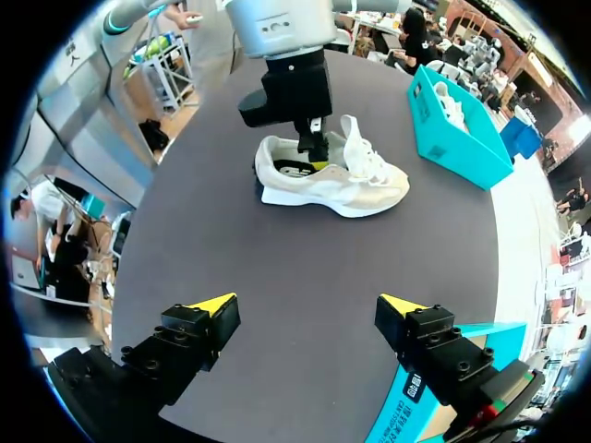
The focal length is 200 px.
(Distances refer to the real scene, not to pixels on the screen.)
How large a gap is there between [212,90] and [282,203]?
860mm

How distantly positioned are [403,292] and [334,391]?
229mm

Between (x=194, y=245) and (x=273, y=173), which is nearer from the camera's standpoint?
(x=273, y=173)

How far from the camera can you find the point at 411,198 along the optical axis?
1.261 feet

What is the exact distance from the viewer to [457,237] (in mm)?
366

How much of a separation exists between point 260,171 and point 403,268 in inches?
12.16

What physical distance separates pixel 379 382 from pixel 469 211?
47.1cm

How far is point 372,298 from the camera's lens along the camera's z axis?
1.037ft

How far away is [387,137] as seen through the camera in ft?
1.435

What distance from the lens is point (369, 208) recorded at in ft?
1.096

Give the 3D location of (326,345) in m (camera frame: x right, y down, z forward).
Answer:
(0.031, 0.202, 0.286)

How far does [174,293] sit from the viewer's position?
289mm

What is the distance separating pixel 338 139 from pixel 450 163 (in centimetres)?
35.9

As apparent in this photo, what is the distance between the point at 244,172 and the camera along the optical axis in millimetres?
376

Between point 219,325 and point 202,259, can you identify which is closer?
point 219,325

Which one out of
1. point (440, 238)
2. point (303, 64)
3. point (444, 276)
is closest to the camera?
point (303, 64)

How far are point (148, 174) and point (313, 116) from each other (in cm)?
76.6

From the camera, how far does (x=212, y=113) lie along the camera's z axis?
43.2 cm

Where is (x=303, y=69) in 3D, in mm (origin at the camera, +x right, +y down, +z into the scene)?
(-5, -150, 141)

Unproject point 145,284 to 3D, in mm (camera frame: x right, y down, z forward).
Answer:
(-339, 120, 285)

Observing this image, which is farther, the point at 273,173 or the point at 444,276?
the point at 444,276

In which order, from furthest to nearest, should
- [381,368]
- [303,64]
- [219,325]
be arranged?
[381,368], [303,64], [219,325]

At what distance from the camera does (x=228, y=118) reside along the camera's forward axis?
1.396 ft
